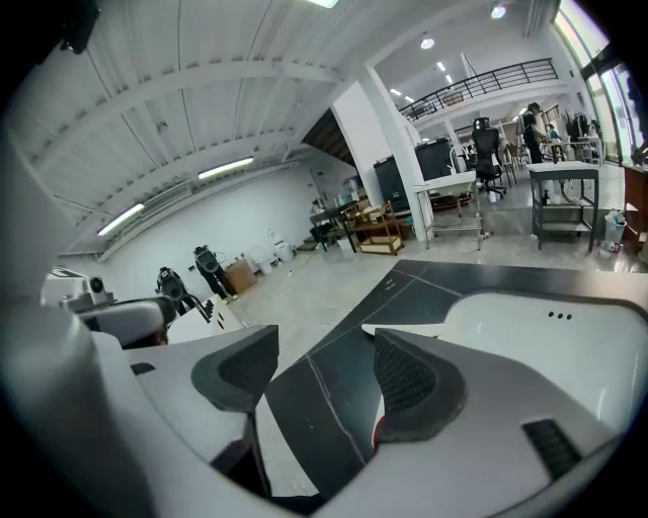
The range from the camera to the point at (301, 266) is 3.26 meters.
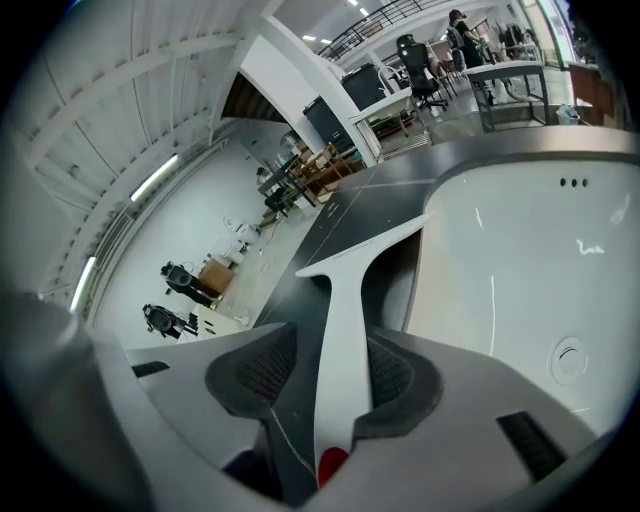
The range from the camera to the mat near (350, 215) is 0.23 meters.
